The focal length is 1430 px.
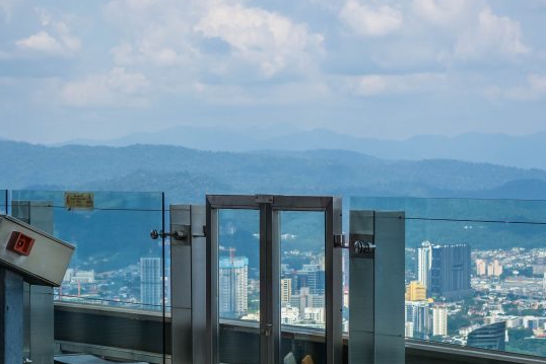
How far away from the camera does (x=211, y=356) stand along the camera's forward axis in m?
9.18

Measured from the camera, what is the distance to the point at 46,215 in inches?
428

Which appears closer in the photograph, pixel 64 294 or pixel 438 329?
pixel 438 329

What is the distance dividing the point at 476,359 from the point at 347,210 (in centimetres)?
112

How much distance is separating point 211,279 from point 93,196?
198 cm

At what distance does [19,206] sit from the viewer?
1092 centimetres

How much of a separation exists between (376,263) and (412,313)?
540 millimetres

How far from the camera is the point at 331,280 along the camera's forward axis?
820 centimetres

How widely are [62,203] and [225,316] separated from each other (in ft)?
7.54

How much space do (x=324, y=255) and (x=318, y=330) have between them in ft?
1.53

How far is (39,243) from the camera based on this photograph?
27.7ft

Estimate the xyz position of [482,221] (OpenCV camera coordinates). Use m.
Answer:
(1.17, 0.22, 8.03)

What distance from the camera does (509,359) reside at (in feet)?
25.5

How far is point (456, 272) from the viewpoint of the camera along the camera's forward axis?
26.5 feet

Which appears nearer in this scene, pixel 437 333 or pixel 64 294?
pixel 437 333

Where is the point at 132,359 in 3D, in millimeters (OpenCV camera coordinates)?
(-1011, 1279, 10254)

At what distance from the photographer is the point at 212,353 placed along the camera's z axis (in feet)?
30.1

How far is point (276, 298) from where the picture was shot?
870 centimetres

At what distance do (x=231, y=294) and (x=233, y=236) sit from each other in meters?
0.37

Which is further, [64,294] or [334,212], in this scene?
[64,294]

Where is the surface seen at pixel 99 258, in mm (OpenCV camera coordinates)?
(-1279, 563, 10541)
